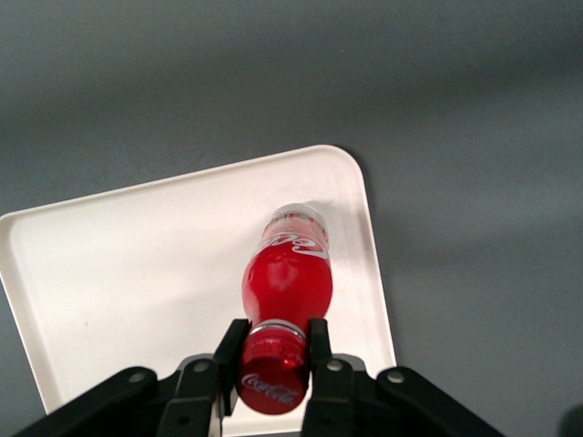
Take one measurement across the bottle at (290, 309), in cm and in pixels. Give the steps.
Actual span: about 4.1 cm
Opposite edges: (245, 307), (326, 311)
Span in pixels = sqrt((326 - 245)^2 + (311 - 307)^2) = 81 px
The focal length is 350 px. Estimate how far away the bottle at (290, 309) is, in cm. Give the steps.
Depth = focal length * actual span / span in pixels = 350 * 4.1 / 81 = 17.7 cm
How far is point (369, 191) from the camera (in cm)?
30.5
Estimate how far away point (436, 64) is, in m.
0.282
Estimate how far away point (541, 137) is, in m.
0.282
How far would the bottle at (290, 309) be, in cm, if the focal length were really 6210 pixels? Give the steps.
Depth = focal length * actual span / span in pixels = 6210 * 4.1 / 81 = 314.3 cm
